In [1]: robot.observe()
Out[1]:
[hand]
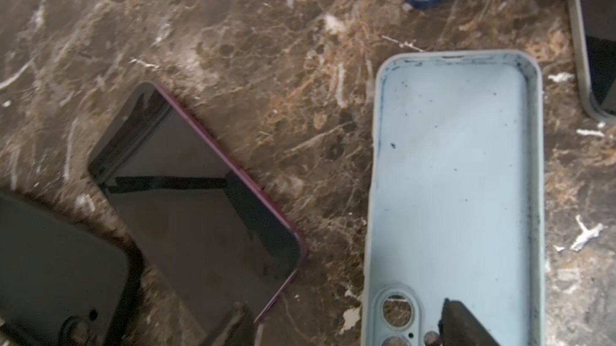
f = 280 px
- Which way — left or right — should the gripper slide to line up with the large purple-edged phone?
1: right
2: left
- 2
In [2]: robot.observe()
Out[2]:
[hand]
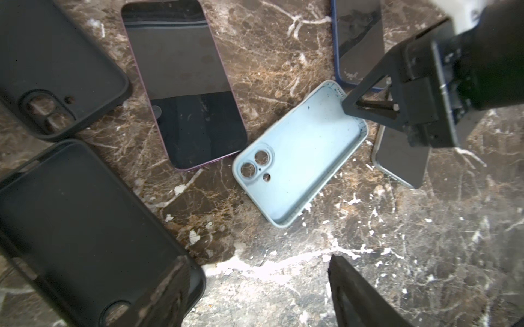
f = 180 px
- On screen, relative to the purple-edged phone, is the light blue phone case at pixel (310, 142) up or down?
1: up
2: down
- 2
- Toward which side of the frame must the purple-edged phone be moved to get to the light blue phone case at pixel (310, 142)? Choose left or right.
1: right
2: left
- 1
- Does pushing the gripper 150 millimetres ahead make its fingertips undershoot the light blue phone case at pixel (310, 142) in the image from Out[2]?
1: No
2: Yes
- 1
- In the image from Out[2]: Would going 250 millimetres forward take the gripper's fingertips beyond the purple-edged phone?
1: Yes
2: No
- 1
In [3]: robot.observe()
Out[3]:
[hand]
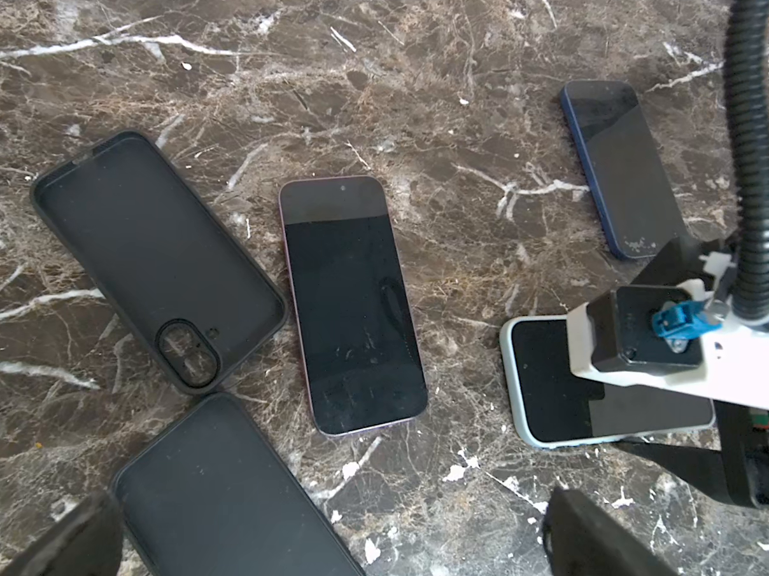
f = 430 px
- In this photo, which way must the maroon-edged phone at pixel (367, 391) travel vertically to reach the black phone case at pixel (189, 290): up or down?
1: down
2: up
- 2
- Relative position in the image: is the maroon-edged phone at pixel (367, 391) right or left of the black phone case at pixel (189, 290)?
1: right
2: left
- 1
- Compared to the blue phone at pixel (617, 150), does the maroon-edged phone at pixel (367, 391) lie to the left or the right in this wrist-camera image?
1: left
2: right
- 1
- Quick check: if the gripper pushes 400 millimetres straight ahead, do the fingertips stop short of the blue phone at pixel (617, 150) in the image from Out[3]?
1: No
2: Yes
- 1
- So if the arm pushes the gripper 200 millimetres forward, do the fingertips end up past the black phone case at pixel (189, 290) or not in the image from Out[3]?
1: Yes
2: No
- 1
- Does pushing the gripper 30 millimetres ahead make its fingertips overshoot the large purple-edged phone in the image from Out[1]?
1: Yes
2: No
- 2
